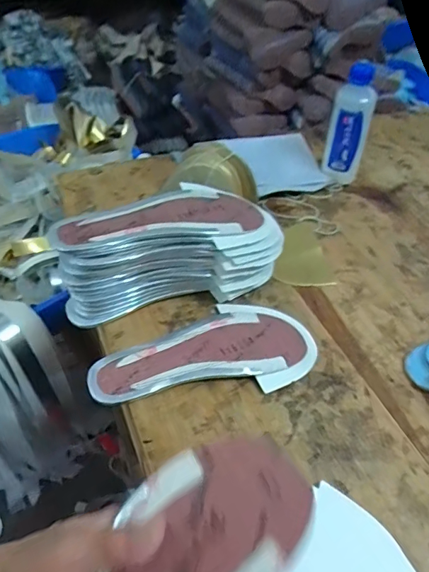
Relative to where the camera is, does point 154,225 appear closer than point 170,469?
No

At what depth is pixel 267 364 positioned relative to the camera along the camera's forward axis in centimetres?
46.9

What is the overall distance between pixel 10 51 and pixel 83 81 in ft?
1.14

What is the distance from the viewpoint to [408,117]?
0.88 meters

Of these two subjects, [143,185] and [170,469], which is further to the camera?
[143,185]

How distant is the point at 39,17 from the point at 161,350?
8.374 feet

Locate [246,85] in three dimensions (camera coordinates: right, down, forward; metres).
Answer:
(0.119, -0.742, 1.665)

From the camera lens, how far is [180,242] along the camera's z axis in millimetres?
478

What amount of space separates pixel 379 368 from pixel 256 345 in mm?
135

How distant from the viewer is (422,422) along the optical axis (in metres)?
0.44

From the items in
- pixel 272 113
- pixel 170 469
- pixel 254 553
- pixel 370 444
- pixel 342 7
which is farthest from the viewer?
pixel 272 113

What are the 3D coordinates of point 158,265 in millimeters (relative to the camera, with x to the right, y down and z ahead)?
(-61, -23, 490)

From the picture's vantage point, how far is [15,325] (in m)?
0.61

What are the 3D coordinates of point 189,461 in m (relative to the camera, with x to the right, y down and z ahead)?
(-0.015, 0.102, 0.262)

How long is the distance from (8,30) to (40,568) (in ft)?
8.26

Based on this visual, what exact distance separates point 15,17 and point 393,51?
191.0 cm

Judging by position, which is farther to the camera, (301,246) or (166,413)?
(301,246)

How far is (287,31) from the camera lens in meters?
1.60

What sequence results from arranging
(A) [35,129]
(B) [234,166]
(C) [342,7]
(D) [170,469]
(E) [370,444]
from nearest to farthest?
(D) [170,469]
(E) [370,444]
(B) [234,166]
(A) [35,129]
(C) [342,7]

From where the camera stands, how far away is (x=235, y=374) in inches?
18.07

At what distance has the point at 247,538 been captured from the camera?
23.0 centimetres

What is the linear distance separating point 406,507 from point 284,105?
1.68 m

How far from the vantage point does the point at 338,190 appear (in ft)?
2.31
